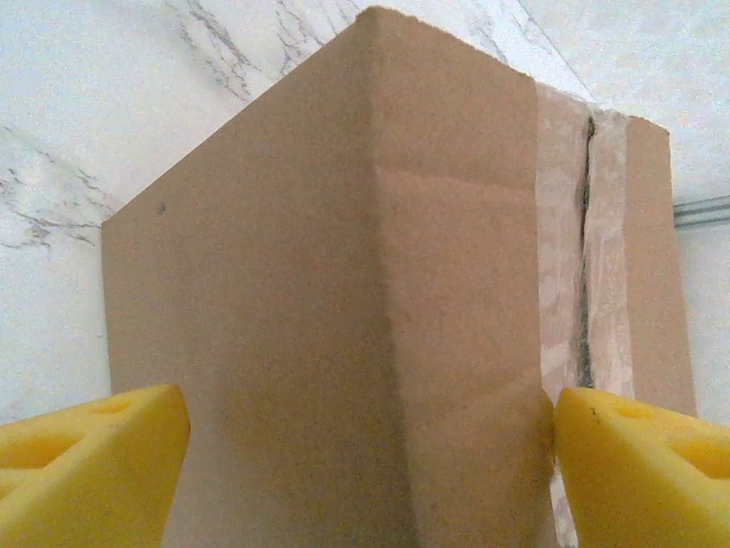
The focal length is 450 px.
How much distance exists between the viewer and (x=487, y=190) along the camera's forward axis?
88 millimetres

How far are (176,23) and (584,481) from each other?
237mm

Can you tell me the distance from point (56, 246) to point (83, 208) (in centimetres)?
1.8

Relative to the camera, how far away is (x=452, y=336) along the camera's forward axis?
8.0cm

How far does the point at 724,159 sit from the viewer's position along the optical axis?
60.2 cm

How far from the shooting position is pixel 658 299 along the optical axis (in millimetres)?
131

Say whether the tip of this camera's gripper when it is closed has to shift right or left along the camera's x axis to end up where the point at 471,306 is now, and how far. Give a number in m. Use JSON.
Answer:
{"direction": "right", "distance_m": 0.019}

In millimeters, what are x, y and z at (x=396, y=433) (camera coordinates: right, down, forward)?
(5, 26, 72)

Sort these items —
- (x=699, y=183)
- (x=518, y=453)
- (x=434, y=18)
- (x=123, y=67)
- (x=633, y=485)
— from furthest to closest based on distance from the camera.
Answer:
(x=699, y=183) > (x=434, y=18) > (x=123, y=67) > (x=518, y=453) > (x=633, y=485)

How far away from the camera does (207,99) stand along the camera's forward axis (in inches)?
8.43

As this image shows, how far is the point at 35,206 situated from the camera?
0.166m

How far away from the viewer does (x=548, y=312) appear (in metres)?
0.100

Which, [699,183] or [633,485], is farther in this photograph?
[699,183]

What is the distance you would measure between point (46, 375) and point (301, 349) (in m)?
0.133

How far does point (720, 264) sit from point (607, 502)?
809mm

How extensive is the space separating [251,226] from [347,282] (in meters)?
0.032

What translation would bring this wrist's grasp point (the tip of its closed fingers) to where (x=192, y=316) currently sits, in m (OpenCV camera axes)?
(-0.047, -0.018, 0.025)

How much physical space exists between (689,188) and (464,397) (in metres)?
0.792

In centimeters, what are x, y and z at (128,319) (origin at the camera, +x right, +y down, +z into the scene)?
(-8.5, 1.7, 16.0)

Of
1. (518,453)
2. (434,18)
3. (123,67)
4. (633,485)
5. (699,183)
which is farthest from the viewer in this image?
(699,183)

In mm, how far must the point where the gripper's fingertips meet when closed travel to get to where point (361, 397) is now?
21

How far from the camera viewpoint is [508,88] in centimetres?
9.1

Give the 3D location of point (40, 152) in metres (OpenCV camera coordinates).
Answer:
(-0.123, -0.046, 0.169)

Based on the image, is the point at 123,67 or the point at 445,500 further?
the point at 123,67

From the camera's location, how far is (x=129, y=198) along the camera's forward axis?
0.188 metres

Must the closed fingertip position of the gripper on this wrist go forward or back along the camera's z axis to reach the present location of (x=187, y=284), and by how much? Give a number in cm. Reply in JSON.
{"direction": "forward", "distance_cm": 2.7}

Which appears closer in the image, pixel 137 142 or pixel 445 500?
pixel 445 500
